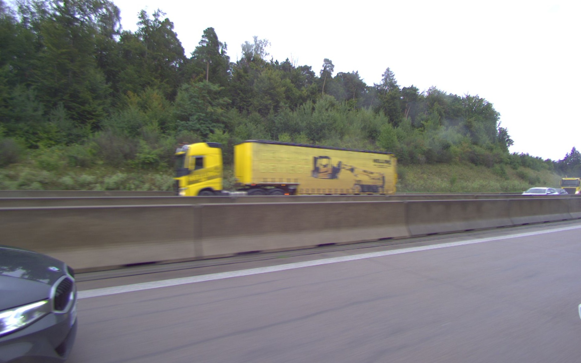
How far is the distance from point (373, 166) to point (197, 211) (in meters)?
20.4

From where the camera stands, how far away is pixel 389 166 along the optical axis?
2556 centimetres

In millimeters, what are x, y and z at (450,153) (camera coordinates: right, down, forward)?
(31572, -5246, 62250)

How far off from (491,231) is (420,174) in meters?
41.1

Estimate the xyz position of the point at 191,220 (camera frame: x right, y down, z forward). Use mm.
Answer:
(-1899, 714, 6029)

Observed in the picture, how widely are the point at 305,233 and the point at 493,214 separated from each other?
28.1 feet

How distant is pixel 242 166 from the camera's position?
1892 cm

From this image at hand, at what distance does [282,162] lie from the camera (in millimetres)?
20273

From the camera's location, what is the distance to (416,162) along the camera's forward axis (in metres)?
54.7

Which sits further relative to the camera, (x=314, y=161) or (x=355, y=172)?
(x=355, y=172)

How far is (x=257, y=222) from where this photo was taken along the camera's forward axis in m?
6.71

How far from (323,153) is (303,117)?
39.1 m

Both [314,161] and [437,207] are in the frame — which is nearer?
[437,207]

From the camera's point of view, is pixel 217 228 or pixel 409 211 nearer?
pixel 217 228

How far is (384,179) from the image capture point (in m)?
25.2

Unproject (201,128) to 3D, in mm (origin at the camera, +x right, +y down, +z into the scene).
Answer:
(-11731, -6663, 41332)

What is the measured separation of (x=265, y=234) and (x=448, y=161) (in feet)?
209

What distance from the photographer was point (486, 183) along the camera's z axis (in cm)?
5878

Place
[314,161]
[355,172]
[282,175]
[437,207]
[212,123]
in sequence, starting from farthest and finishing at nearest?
[212,123] → [355,172] → [314,161] → [282,175] → [437,207]

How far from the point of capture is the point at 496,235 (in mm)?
9284

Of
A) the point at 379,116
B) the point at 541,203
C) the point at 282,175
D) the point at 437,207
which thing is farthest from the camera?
the point at 379,116

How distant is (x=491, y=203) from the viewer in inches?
471

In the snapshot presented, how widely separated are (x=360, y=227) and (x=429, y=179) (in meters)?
45.0
